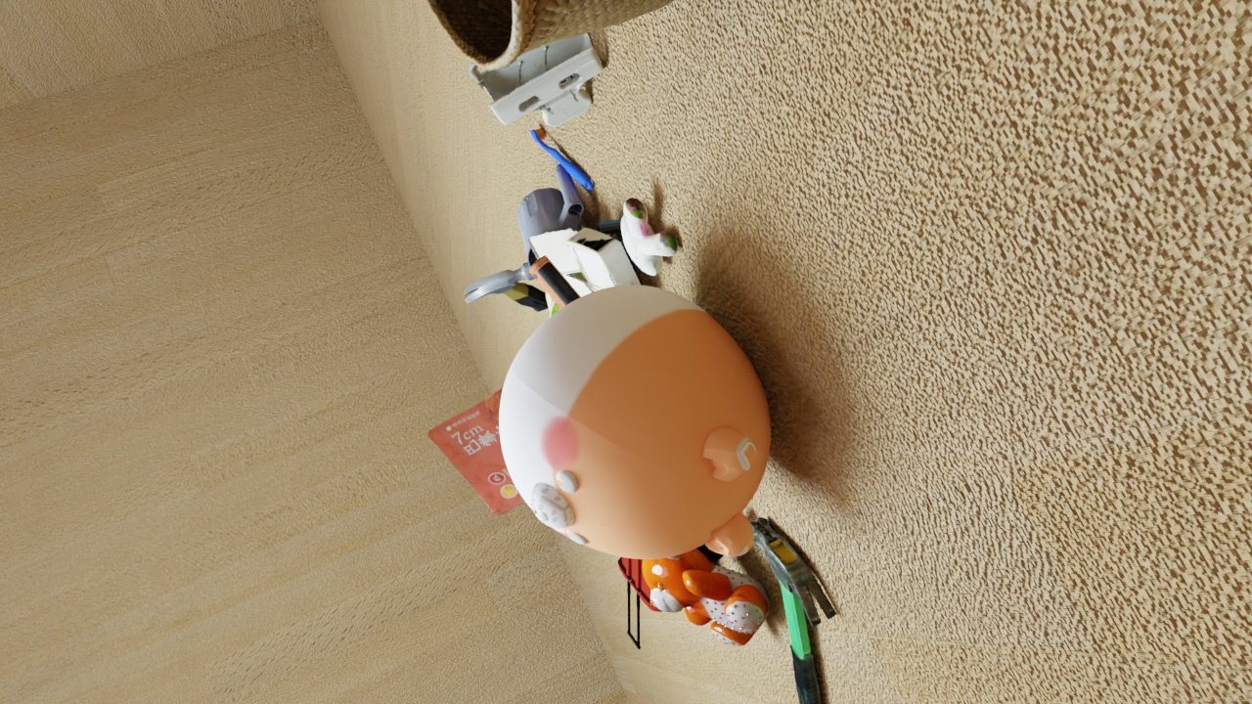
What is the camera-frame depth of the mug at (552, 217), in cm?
119.9
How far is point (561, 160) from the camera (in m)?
1.179
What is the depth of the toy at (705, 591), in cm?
113.1
